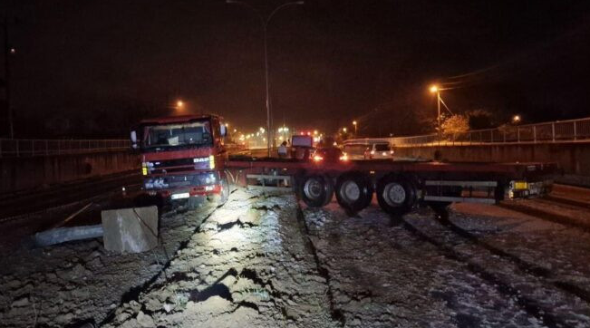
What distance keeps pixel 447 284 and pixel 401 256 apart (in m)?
1.42

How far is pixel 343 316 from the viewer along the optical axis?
17.7 ft

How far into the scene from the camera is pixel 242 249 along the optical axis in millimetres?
8383

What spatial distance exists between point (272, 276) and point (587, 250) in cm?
536

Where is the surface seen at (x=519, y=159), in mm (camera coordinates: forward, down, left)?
(24485, -210, -11903)

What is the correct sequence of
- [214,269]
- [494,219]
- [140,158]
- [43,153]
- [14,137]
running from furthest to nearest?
[14,137] → [43,153] → [140,158] → [494,219] → [214,269]

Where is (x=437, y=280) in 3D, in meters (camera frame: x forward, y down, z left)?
(6.48, 1.65, -2.01)

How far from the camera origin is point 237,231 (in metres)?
9.88

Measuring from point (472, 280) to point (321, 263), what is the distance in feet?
7.58

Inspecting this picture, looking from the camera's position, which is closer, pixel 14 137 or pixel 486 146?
pixel 486 146

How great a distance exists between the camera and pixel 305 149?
21.2 metres

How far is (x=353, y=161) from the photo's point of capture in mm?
12145

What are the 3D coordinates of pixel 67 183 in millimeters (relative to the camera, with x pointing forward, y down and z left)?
(26686, 1163, 13536)

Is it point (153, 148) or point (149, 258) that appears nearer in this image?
point (149, 258)

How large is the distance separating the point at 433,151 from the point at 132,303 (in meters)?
36.1

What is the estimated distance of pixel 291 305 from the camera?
5739 mm

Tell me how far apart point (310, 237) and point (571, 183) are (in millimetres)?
15117

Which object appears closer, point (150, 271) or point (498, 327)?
point (498, 327)

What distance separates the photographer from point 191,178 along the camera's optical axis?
12.6 meters

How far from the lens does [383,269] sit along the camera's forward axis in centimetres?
706

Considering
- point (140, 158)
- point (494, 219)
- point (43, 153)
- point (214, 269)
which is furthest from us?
point (43, 153)

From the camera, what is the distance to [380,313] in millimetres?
5449

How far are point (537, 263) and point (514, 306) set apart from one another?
2.02 metres
